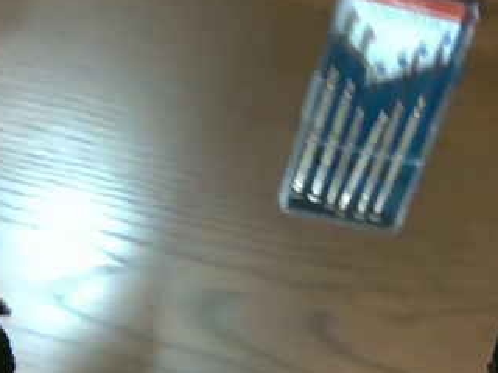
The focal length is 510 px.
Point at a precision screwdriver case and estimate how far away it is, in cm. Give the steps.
Position in the image: (388, 72)
Edges: (310, 84), (441, 123)
Span in pixels = sqrt((441 - 310)^2 + (123 - 84)^2) = 137 px
True span ≈ 7.6 cm
Depth = focal length * true span / span in pixels = 510 * 7.6 / 137 = 28.3 cm
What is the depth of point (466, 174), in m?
0.296
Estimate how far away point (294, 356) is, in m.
0.344
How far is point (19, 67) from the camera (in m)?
0.270
